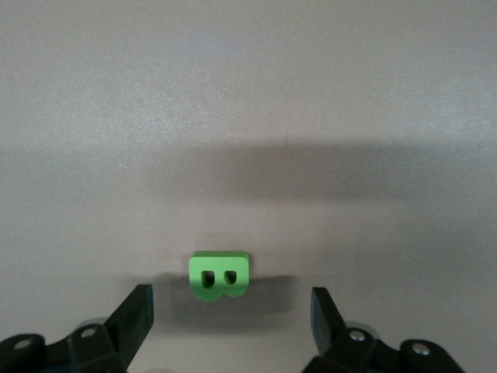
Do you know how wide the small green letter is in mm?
31 mm
